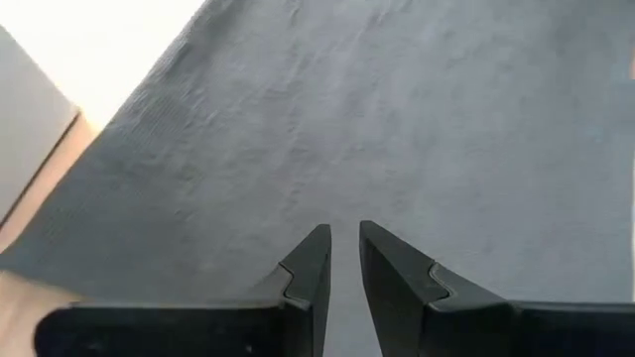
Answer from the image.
Operator: The grey cloth near x=398, y=118 is how far from the camera?
a: 0.364 metres
b: 0.232 metres
Robot: b
Operator: How far is it from the grey cloth near x=398, y=118 over to pixel x=52, y=84?
a: 0.087 metres
b: 0.201 metres
c: 0.132 metres
Robot: b
Operator: How far off is pixel x=578, y=212 from whoever took this picture?
a: 0.469 metres
b: 0.249 metres
c: 0.133 metres
d: 0.881 metres
Robot: b
Operator: is the camera less than 0.1 metres away from pixel x=541, y=290
a: No
b: Yes
Robot: a
Operator: Out of pixel x=27, y=185 and pixel x=396, y=283, which one is the farther away?
a: pixel x=396, y=283
b: pixel x=27, y=185
Robot: b
Operator: Please compute the straight-line distance between pixel x=178, y=89 and pixel x=396, y=283.
a: 0.038 metres
b: 0.396 metres
c: 0.082 metres
d: 0.181 metres
Robot: d
